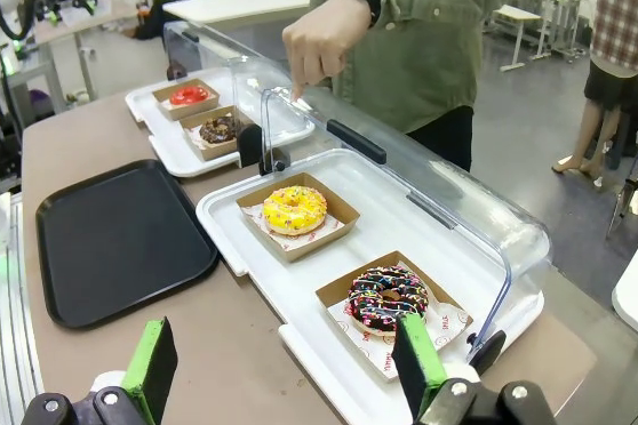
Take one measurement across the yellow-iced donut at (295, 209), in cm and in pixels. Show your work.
Physical size ≈ 9.3 cm
Edges: (263, 211), (326, 211)
Apparent size = 326 − 263 = 63 px
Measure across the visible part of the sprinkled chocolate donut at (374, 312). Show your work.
Physical size ≈ 8.6 cm
Edges: (354, 318), (419, 278)
Apparent size = √((419 − 354)² + (318 − 278)²) = 76 px
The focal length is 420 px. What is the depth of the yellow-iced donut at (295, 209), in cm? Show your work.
Distance = focal length × physical size ÷ apparent size = 420 × 9.3 ÷ 63 = 62.0 cm
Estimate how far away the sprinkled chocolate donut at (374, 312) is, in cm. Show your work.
Distance = focal length × physical size ÷ apparent size = 420 × 8.6 ÷ 76 = 47.5 cm
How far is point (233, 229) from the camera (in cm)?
63.0
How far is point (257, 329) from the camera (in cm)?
48.4
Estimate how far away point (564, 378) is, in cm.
37.7
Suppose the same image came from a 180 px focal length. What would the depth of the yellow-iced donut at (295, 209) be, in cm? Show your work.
Distance = focal length × physical size ÷ apparent size = 180 × 9.3 ÷ 63 = 26.6 cm
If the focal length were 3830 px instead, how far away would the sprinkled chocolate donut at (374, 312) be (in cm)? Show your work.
Distance = focal length × physical size ÷ apparent size = 3830 × 8.6 ÷ 76 = 433.4 cm
